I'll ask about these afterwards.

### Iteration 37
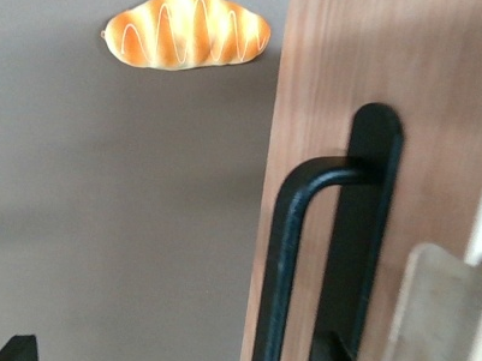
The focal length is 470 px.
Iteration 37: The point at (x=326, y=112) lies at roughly 0.19 meters from the camera.

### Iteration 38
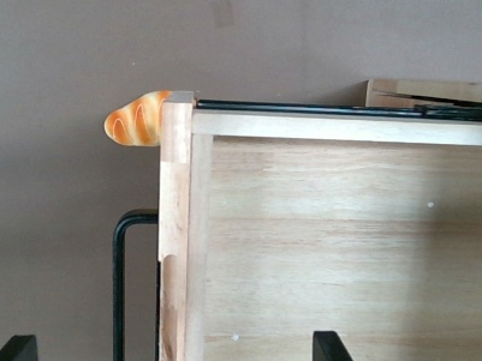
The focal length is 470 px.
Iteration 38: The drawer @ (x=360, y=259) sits 0.39 meters from the camera.
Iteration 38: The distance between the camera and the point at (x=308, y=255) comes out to 0.39 meters.
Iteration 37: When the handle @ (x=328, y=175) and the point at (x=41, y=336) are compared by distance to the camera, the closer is the handle @ (x=328, y=175).
